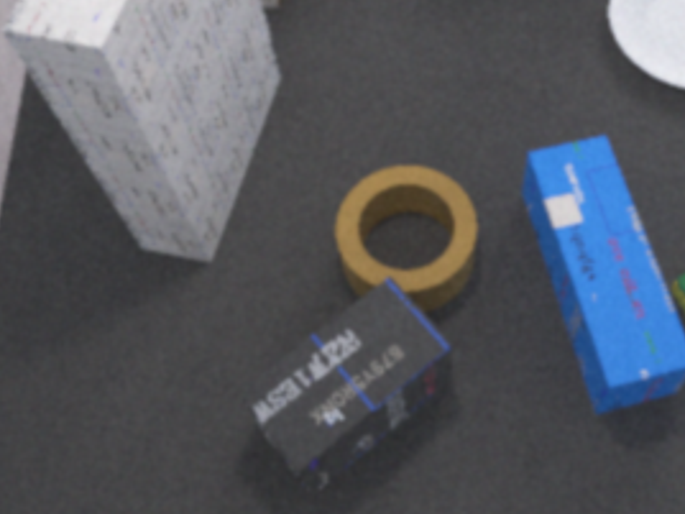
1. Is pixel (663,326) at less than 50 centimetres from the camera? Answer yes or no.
No.
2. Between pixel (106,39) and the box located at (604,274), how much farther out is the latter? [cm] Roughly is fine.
14 centimetres.
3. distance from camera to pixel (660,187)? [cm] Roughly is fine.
78 centimetres.
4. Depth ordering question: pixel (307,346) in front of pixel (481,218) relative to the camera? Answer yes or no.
Yes.
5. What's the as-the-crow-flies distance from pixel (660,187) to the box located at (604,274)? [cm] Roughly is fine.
15 centimetres.
